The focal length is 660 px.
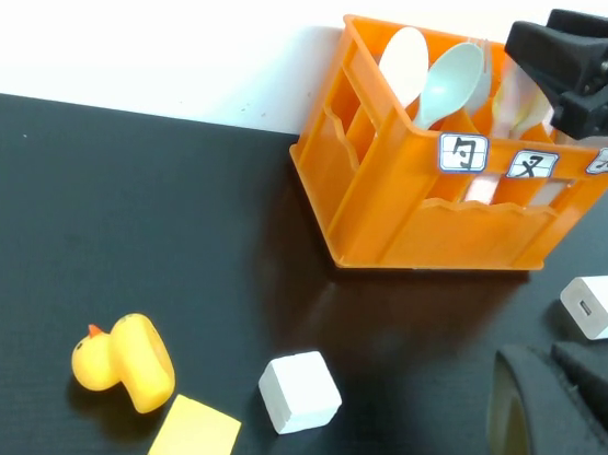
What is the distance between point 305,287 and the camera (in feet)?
1.558

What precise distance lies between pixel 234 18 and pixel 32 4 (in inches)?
5.70

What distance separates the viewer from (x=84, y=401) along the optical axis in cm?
35.3

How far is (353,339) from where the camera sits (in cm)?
45.5

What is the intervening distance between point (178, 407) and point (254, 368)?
0.278 feet

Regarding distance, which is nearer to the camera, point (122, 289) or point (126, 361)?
point (126, 361)

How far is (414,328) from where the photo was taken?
485mm

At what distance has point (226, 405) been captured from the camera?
383 millimetres

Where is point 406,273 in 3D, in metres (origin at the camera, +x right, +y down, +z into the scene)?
(0.081, 0.037, 0.525)

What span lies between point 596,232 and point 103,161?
1.578ft

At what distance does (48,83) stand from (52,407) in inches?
10.67

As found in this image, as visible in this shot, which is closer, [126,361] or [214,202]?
[126,361]

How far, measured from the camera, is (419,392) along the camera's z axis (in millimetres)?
443

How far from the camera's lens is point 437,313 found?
505mm

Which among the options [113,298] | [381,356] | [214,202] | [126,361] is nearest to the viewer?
[126,361]

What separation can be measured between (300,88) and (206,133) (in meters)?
0.091

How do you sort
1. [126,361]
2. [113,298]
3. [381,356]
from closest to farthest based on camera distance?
[126,361]
[113,298]
[381,356]

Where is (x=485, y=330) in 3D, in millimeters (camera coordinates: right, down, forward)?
(138, 79, 510)

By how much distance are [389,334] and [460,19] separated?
10.95 inches

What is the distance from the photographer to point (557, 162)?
1.533ft

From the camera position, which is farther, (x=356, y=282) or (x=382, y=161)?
(x=356, y=282)

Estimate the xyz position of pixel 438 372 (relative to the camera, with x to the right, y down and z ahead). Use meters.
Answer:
(0.093, 0.101, 0.462)

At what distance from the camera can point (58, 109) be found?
51.7cm
